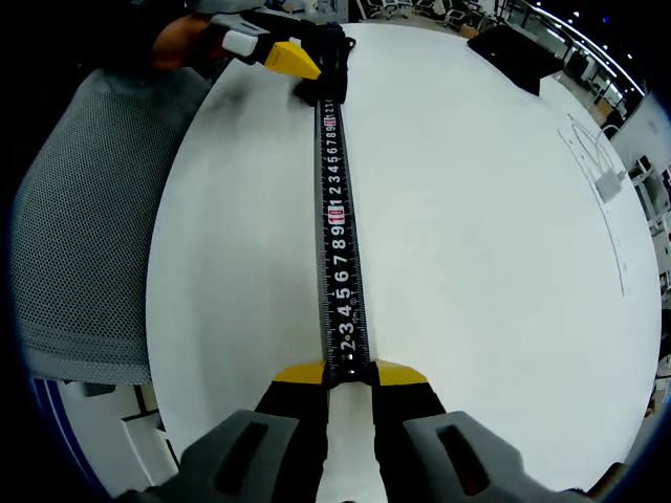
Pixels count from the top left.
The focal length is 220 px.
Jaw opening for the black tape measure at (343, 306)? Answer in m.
0.021
